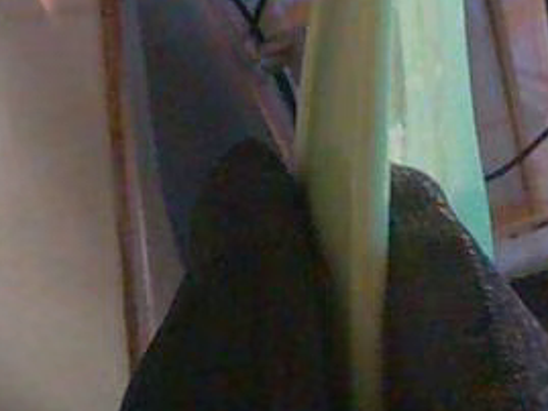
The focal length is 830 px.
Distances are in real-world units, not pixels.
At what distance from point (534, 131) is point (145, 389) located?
77.5 cm

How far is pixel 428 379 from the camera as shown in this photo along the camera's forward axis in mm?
65

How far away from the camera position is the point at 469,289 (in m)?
0.067

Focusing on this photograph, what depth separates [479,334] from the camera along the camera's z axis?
0.214 ft

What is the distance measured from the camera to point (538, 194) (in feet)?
2.791

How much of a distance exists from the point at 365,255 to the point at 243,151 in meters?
0.017

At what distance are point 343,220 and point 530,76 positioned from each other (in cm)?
70.7

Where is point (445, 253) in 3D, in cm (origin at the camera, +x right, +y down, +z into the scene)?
(1.4, 0.4, 7.0)

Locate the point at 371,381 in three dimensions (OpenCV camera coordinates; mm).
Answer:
(8, 14, 69)

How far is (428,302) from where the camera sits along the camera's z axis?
68 mm

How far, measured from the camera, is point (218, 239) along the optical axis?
0.235ft

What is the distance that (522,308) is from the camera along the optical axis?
6.9cm

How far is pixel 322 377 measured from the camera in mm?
64

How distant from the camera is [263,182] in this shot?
7.6cm

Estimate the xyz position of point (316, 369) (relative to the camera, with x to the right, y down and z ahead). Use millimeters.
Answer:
(3, 12, 63)
